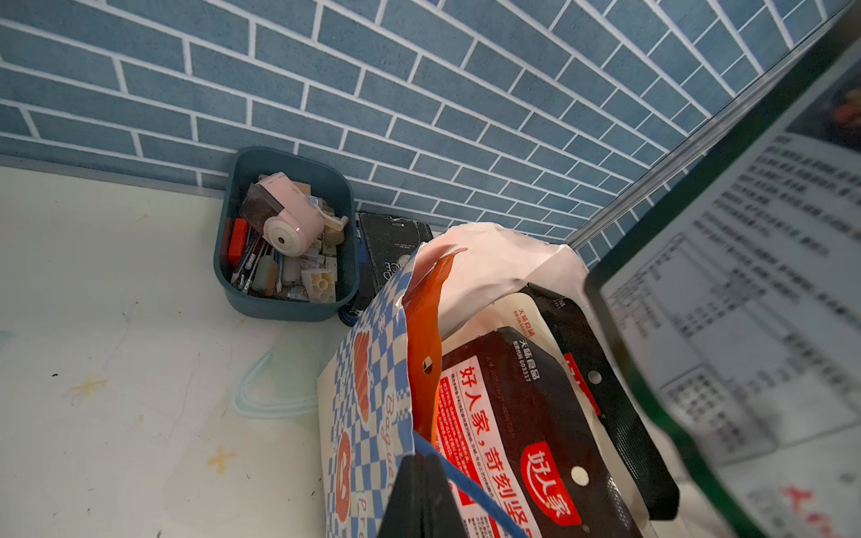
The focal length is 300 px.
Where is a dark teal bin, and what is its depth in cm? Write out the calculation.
Pixel: (255, 161)
Endpoints: (278, 319), (304, 158)
Span in the image = sqrt((304 - 278)^2 + (319 - 158)^2) = 163 px
True span ≈ 24.0 cm
Distance = focal length * true span / span in the image = 300 * 24.0 / 163 = 44.2 cm
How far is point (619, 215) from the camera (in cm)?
76.8
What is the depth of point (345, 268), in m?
0.440
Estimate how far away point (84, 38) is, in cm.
30.1
